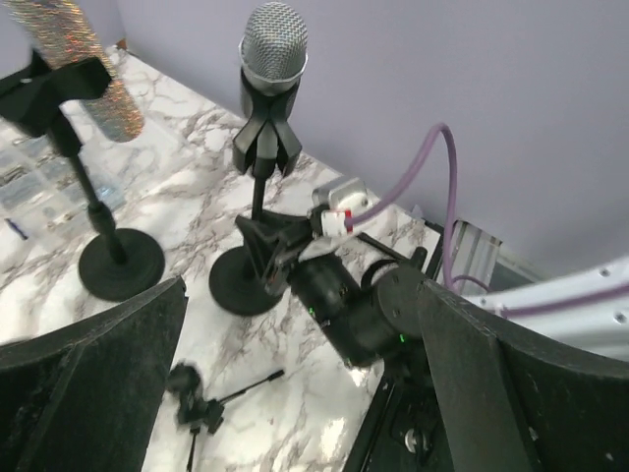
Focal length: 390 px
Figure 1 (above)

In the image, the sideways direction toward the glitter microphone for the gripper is left.
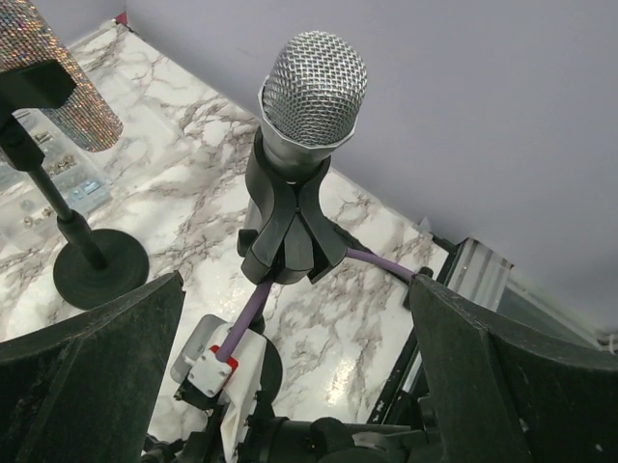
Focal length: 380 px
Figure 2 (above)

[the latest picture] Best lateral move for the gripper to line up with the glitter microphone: left.
